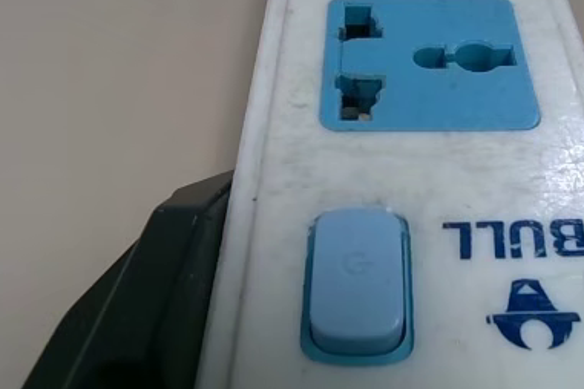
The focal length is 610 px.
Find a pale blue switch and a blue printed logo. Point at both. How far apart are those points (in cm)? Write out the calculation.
Pale blue switch: at (357, 287), depth ≈ 6.9 cm
Blue printed logo: at (534, 311), depth ≈ 7.0 cm
Offset across the image ≈ 2.1 cm
Depth offset = 7.0 - 6.9 = 0.1 cm
Straight-line distance = sqrt(offset across the image^2 + depth offset^2) = sqrt(2.1^2 + 0.1^2) = 2.1 cm
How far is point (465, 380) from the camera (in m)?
0.07
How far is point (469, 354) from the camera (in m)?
0.07
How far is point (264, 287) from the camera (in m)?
0.07
